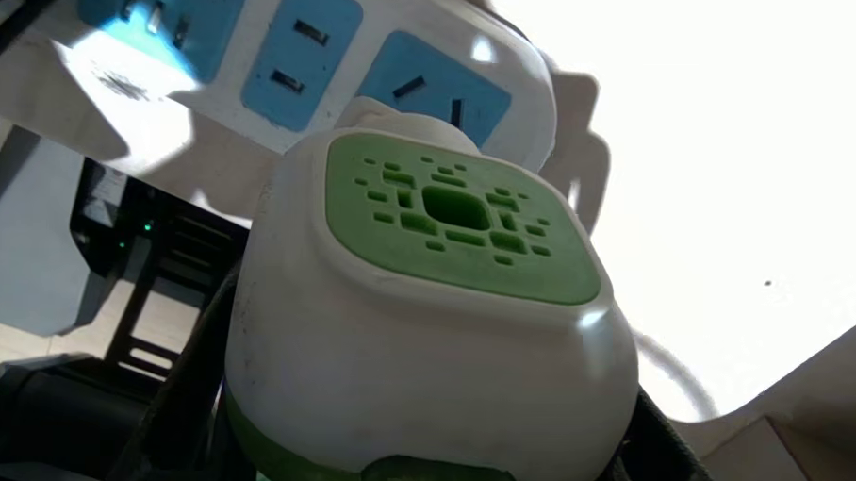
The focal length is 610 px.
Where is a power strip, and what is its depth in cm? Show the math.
Pixel: (276, 44)
Endpoints: (125, 48), (548, 75)
Size in pixels = sqrt((548 - 125)**2 + (75 - 48)**2) = 424 px
Actual size ~ 12.2 cm
Depth = focal length * actual size / size in pixels = 610 * 12.2 / 424 = 17.6 cm
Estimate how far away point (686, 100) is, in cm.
17.9
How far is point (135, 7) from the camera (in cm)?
16.9
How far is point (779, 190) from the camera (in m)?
0.19
